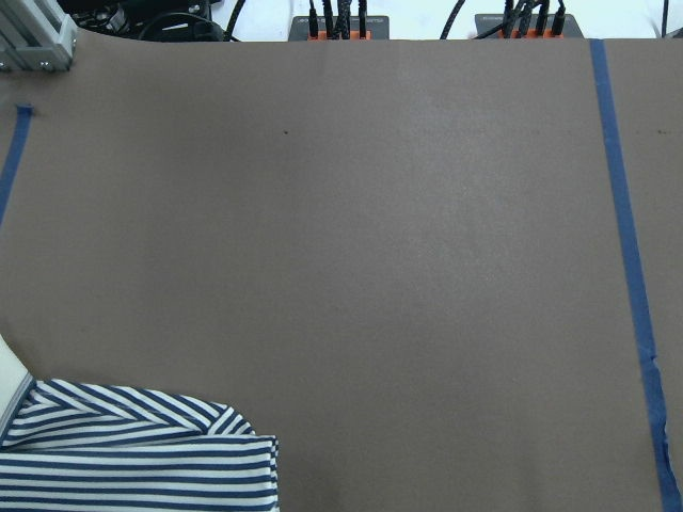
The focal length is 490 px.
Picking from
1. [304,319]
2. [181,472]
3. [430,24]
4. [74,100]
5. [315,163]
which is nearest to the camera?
[181,472]

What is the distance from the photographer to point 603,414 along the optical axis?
0.27m

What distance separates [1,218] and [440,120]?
0.970 feet

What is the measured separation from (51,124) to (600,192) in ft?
1.22

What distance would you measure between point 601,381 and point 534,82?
20.2cm

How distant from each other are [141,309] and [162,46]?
0.20 m

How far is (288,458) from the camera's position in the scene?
0.27m

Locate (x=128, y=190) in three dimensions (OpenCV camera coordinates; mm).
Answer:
(-140, -42, 324)

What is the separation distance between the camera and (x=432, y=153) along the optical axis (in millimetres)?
325

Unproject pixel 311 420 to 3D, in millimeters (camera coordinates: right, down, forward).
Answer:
(-17, 92, 271)

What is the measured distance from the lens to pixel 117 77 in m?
0.35

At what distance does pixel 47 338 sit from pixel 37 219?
81 mm

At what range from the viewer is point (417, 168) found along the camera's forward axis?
322mm

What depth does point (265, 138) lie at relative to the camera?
1.095 ft

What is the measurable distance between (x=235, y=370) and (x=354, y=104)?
19.3cm

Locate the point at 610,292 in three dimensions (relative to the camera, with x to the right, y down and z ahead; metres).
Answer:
(0.157, 0.023, 0.289)

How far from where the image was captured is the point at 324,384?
27.7cm

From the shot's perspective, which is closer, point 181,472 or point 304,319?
point 181,472

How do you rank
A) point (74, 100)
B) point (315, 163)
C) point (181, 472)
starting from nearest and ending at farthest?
point (181, 472) < point (315, 163) < point (74, 100)

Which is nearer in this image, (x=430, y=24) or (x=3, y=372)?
(x=3, y=372)

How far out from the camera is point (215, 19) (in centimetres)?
50.1

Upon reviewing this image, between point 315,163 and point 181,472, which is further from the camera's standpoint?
point 315,163

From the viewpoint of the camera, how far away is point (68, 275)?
305 millimetres
